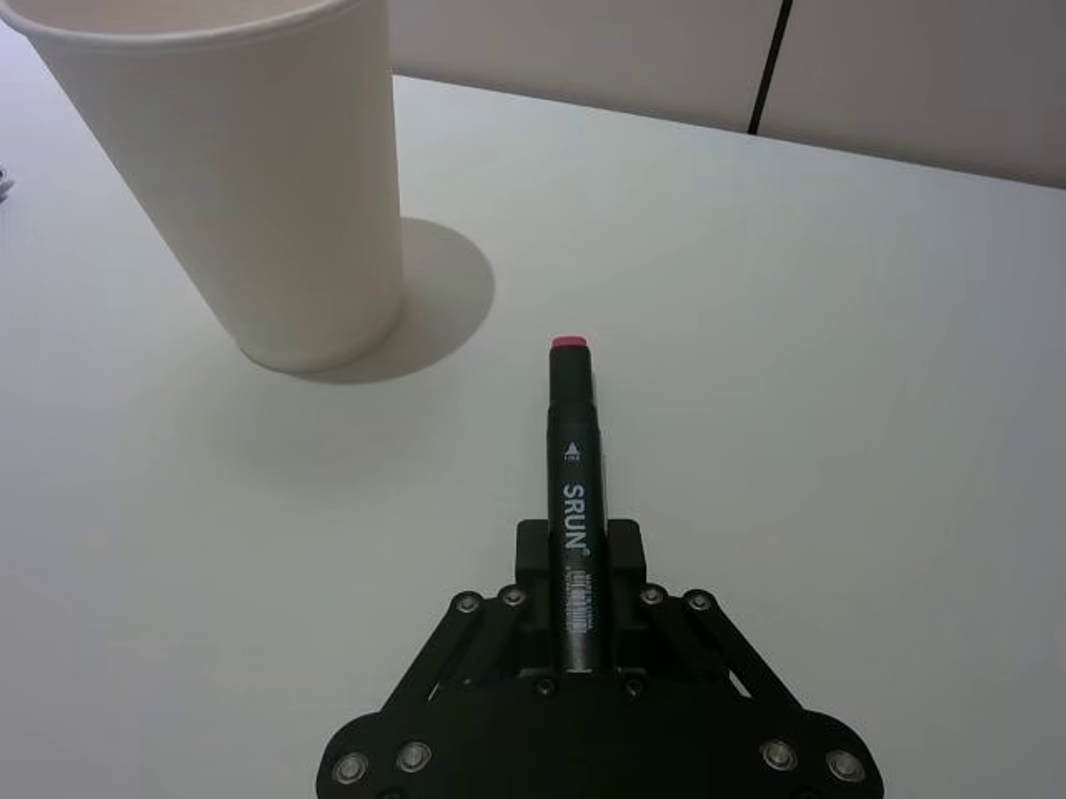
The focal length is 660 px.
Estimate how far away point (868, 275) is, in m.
0.256
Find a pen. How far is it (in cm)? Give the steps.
Position in the image: (575, 465)
Opposite edges: (548, 505), (603, 503)
Span in pixels = √((603 − 548)² + (505 − 503)²) = 55 px
Actual span ≈ 1.4 cm
Depth = focal length × actual span ÷ span in pixels = 660 × 1.4 ÷ 55 = 16.8 cm
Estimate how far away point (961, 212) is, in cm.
28.4
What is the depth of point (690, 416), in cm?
21.1
